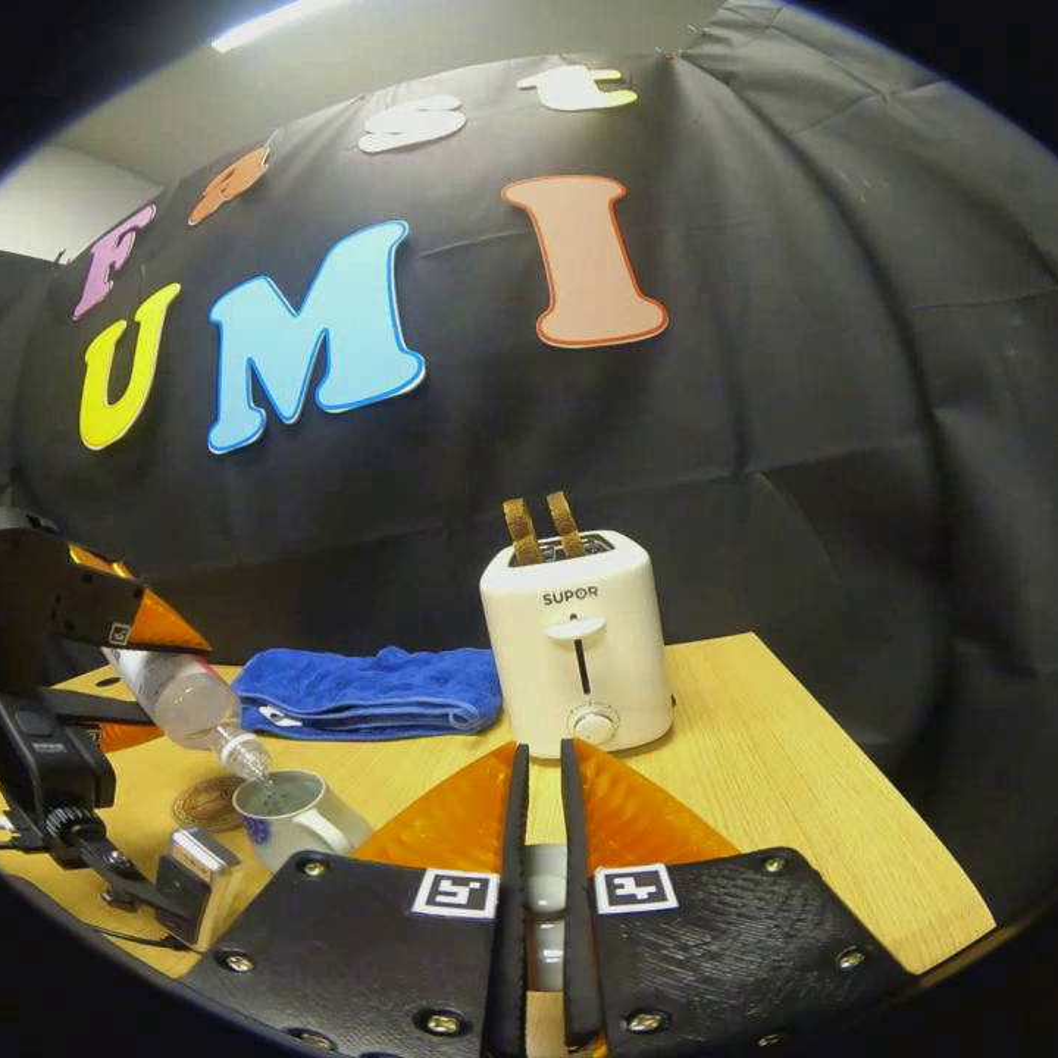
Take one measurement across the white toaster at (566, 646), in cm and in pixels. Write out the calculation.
True size ≈ 11.5 cm
Opposite edges: (496, 660), (662, 629)
Apparent size = √((662 - 496)² + (660 - 629)²) = 169 px
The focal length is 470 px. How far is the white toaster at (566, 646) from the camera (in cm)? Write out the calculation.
Distance from the camera = focal length · true size / apparent size = 470 · 11.5 / 169 = 32.0 cm
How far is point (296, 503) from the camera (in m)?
0.542
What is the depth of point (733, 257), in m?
0.447
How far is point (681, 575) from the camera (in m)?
0.517
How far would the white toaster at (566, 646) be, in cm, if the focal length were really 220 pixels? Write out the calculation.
Distance from the camera = focal length · true size / apparent size = 220 · 11.5 / 169 = 15.0 cm
